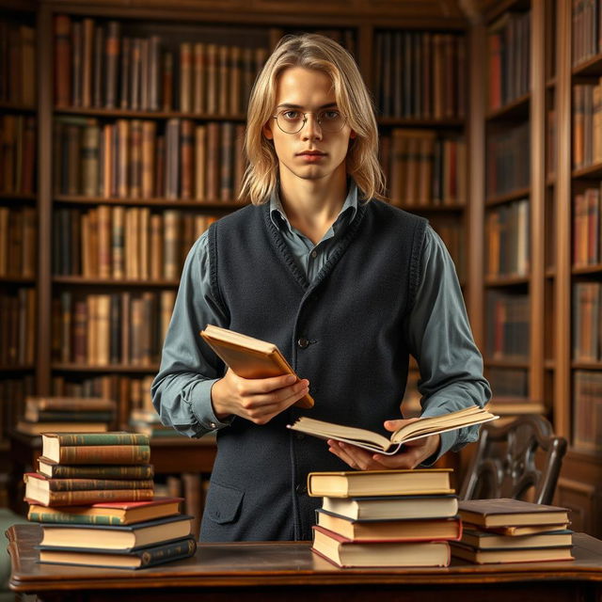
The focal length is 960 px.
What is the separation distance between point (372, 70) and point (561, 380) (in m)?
1.82

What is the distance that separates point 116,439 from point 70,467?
0.07 metres

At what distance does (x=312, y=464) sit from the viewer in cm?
164

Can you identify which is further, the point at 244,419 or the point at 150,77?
the point at 150,77

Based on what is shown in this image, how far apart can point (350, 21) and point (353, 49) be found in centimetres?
13

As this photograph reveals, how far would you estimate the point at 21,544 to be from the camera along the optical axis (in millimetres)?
1409

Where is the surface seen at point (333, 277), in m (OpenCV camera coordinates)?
(0.06, -0.04, 1.69)

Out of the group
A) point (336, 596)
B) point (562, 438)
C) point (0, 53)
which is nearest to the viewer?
point (336, 596)

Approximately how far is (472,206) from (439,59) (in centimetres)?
74

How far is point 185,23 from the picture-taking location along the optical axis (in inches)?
182

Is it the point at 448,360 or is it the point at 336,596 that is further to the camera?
the point at 448,360

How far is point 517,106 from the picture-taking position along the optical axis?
4250mm

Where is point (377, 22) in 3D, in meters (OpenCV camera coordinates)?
(0.37, -1.34, 4.62)

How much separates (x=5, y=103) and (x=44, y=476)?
337 cm

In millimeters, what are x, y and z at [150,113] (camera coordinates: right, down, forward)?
(-702, -878, 4512)

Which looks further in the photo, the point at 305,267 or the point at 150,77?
the point at 150,77

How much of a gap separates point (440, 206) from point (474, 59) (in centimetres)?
71

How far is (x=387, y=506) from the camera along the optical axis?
1.28 meters

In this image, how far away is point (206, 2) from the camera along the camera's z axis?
4.54 metres

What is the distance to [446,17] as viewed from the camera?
15.3 feet

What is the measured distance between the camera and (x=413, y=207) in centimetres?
470

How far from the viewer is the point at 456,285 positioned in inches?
68.0

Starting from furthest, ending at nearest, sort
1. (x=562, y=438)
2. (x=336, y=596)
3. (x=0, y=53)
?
(x=0, y=53) → (x=562, y=438) → (x=336, y=596)
